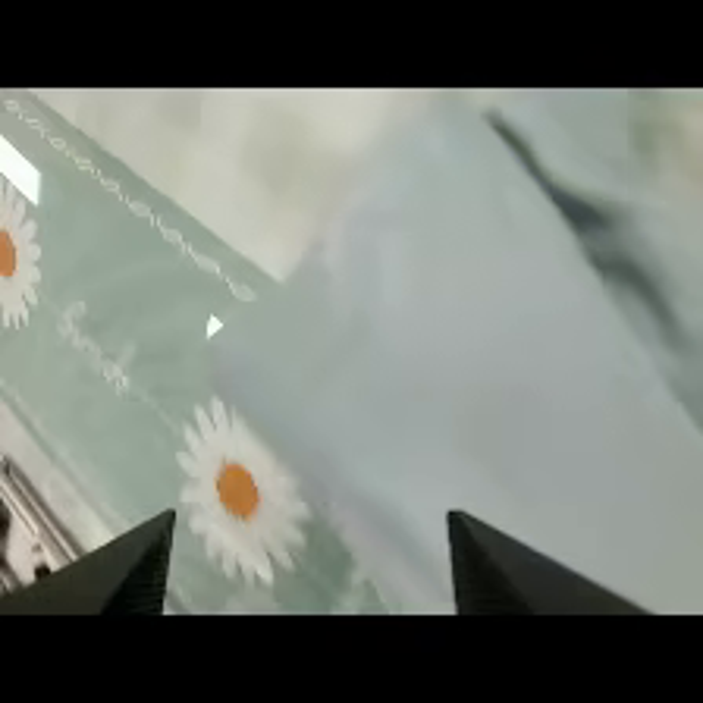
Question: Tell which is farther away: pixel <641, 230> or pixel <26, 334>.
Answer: pixel <26, 334>

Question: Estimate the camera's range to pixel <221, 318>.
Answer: 40.5 cm

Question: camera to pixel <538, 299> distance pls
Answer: 27.2 cm

